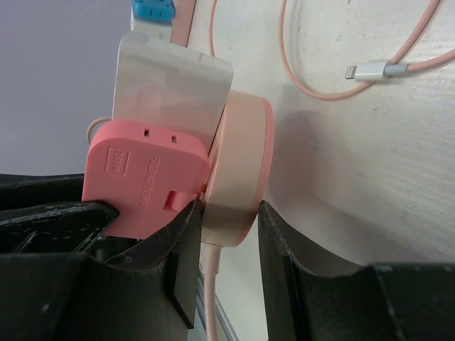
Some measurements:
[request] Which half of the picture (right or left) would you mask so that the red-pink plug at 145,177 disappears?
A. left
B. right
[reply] A. left
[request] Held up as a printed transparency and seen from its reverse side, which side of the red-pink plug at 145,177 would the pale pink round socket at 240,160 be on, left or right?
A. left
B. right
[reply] A. left
